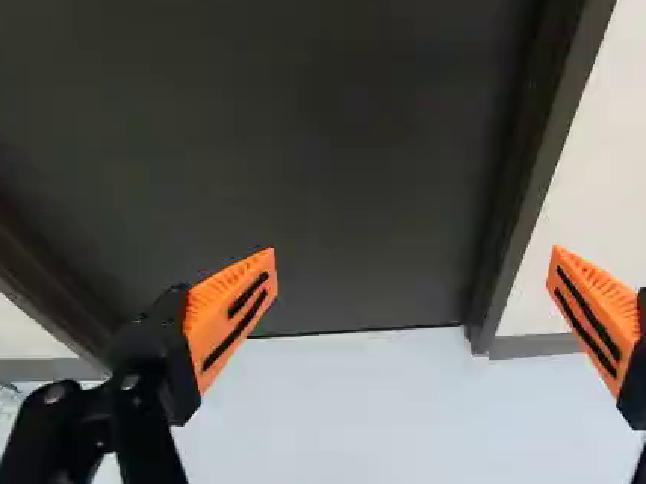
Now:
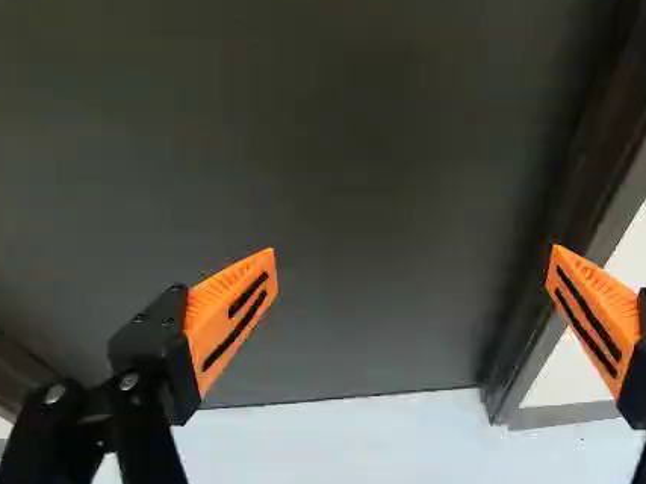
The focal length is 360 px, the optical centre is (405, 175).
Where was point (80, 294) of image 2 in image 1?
[118, 213]
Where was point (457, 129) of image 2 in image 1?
[431, 62]
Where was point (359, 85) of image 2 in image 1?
[353, 22]
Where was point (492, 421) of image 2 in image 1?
[473, 351]
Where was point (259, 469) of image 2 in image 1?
[264, 387]
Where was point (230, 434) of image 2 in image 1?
[239, 360]
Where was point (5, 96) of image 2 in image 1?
[80, 25]
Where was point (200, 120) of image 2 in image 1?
[230, 49]
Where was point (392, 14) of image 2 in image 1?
out of view
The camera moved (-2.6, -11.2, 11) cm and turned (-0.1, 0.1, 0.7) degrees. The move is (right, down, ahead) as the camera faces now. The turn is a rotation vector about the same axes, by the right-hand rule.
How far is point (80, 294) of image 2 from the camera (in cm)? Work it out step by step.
Same point in image 1: (118, 213)
Lens distortion: small
Without the rotation = (118, 213) rotated by (0.1, -0.1, -0.7) degrees = (118, 216)
Parallax in y = 216 - 294 = -78 px
Pixels from centre = 216 - 175 = 41 px
Depth = (focal length × move down - pixels from centre × move ahead) / parallax = (360 × (-11.2) - 41 × 11) / (-78) = (-4032 - 451) / (-78) = -4483 / (-78) = 57.5 cm
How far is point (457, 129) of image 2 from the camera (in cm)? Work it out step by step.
Same point in image 1: (431, 62)
Lens distortion: small
Without the rotation = (431, 62) rotated by (0.1, -0.1, -0.7) degrees = (429, 61)
Parallax in y = 61 - 129 = -68 px
Pixels from centre = 61 - 175 = -114 px
Depth = (focal length × move down - pixels from centre × move ahead) / parallax = (360 × (-11.2) - (-114) × 11) / (-68) = (-4032 - (-1254)) / (-68) = -2778 / (-68) = 40.9 cm
